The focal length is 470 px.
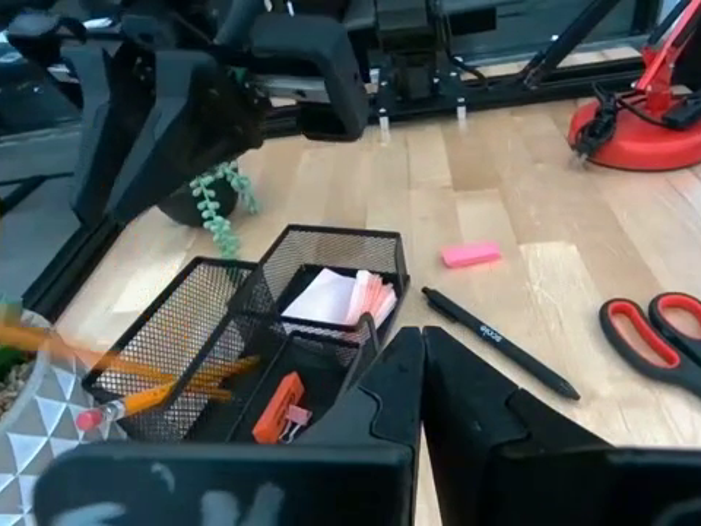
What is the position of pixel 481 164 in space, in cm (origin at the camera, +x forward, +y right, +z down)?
(53.5, 15.0, -11.3)

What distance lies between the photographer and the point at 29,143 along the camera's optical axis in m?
3.462

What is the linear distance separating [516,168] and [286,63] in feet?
1.182

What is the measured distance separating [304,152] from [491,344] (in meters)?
0.403

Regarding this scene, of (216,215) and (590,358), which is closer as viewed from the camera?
(590,358)

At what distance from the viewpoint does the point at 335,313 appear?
36.8 centimetres

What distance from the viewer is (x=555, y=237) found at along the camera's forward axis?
1.355 ft

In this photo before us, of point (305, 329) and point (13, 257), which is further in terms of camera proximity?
point (13, 257)

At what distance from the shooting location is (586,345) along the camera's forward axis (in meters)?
0.317

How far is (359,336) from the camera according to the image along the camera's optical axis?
31.0cm

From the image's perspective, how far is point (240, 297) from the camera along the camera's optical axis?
0.905ft

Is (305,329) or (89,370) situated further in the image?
(305,329)

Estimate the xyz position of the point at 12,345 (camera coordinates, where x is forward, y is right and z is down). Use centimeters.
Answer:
(22.8, -15.8, 3.9)

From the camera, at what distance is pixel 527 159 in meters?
0.522

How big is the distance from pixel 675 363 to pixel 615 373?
1.41 inches

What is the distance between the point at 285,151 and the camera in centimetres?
65.2

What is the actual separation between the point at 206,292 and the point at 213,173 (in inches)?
8.57

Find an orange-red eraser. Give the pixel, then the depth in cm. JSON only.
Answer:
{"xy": [281, 406], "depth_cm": 30.7}
